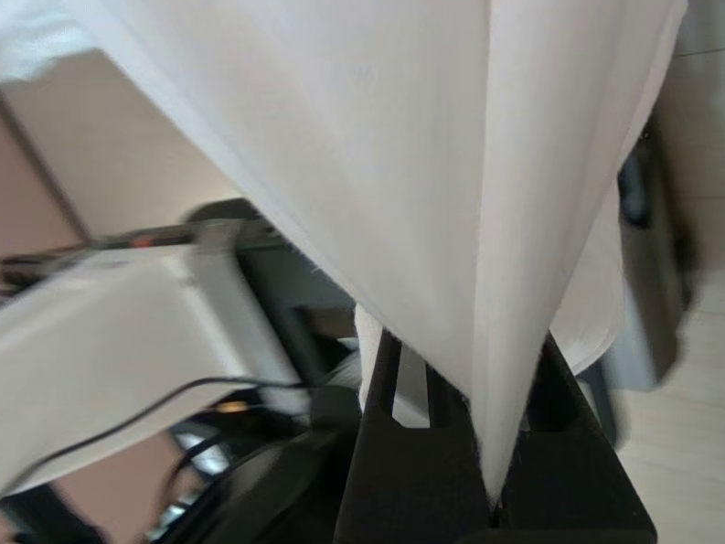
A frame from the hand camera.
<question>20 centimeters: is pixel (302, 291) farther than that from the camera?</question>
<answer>Yes</answer>
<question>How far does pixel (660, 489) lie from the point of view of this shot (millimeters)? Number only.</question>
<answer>1275</answer>
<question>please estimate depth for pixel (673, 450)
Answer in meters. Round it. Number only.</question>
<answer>1.18</answer>
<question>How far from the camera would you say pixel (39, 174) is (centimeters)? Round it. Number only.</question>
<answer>214</answer>
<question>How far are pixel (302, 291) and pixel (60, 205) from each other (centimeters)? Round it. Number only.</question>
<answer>210</answer>
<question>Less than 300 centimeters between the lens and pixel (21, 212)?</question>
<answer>Yes</answer>
